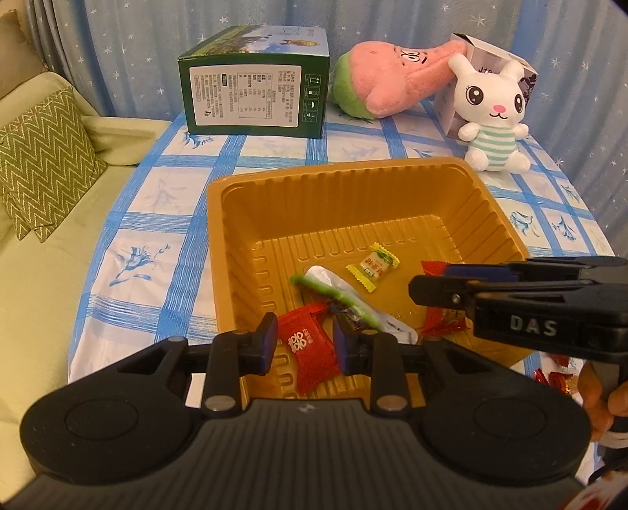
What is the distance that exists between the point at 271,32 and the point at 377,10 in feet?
0.96

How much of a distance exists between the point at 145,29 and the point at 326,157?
820 millimetres

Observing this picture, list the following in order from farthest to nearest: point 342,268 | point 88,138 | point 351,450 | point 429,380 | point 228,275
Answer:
point 88,138, point 342,268, point 228,275, point 429,380, point 351,450

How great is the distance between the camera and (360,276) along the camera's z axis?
25.8 cm

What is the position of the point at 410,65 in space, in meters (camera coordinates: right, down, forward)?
(0.167, -0.295, 0.384)

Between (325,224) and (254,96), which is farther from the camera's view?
(254,96)

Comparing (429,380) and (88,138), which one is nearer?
(429,380)

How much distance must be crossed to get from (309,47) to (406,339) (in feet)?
1.23

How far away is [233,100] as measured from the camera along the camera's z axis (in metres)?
0.35

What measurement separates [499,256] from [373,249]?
0.426 ft

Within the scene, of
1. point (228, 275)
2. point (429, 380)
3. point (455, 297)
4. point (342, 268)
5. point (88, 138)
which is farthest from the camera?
point (88, 138)

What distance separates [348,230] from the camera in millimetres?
298

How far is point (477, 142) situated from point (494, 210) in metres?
0.18

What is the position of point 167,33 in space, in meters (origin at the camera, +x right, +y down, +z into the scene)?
(-0.422, -0.649, 0.629)

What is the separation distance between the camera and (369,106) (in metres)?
0.38

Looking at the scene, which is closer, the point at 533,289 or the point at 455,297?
the point at 533,289

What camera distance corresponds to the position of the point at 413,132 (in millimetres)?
447

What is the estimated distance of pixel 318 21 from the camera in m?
0.55

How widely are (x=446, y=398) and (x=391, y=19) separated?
745 mm

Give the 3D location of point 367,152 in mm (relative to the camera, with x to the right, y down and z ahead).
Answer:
(86, -136, 394)

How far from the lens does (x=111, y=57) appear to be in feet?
2.28

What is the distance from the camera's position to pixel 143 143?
0.79 meters

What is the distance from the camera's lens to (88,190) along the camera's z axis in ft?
2.57
